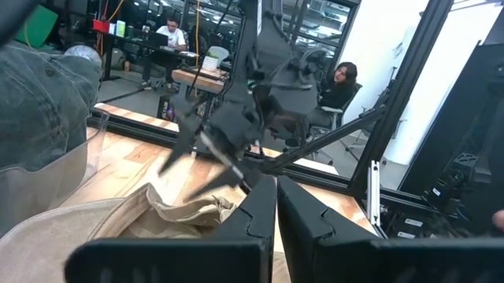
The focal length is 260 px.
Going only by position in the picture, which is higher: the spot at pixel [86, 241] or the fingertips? the fingertips
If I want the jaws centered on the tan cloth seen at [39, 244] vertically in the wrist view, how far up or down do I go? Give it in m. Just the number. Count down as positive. 0.141
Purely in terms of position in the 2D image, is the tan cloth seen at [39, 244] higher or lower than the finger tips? lower
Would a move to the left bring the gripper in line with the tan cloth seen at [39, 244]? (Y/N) Y
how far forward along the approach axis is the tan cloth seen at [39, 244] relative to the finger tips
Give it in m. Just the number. 0.123
